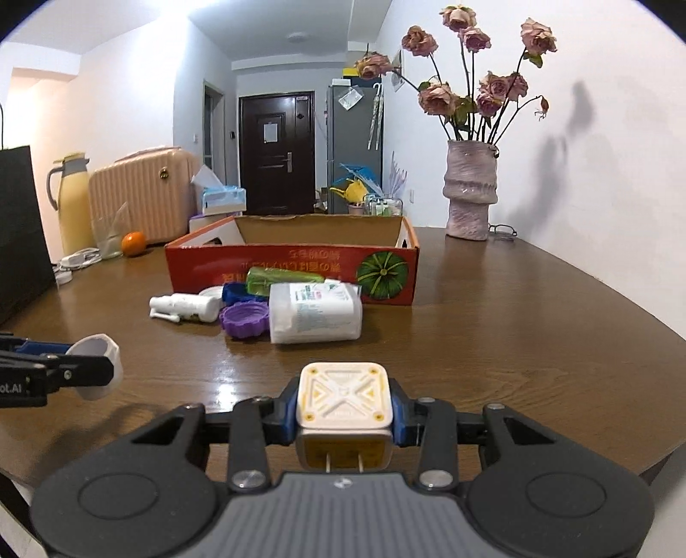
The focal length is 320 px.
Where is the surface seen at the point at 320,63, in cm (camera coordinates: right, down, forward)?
(-36.2, -370.5, 374.6)

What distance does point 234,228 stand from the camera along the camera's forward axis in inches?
22.26

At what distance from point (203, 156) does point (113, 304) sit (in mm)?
3583

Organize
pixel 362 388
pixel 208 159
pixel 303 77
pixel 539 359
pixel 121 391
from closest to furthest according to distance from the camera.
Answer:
pixel 362 388 → pixel 121 391 → pixel 539 359 → pixel 208 159 → pixel 303 77

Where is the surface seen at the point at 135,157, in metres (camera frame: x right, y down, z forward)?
(-0.512, -0.374, 0.593)

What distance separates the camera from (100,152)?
2.19 meters

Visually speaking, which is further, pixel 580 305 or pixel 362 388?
pixel 580 305

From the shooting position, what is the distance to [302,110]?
13.618ft

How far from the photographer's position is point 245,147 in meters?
4.33

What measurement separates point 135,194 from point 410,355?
0.74m

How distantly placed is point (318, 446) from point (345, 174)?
3149 millimetres

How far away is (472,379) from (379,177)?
10.208 feet

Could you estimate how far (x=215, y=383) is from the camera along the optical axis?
0.793ft

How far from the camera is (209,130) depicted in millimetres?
3333

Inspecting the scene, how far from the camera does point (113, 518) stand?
35mm

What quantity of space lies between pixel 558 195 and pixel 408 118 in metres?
1.68

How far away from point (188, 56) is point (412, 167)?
103.84 inches

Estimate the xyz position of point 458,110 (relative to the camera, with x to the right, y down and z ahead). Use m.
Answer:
(0.253, -0.443, 0.574)

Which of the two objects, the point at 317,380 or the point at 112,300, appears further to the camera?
the point at 112,300

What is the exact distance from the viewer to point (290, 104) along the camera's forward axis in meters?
4.10

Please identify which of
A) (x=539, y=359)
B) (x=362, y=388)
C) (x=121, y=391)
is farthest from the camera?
(x=539, y=359)

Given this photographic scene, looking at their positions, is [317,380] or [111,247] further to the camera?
[111,247]

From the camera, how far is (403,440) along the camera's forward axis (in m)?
0.10
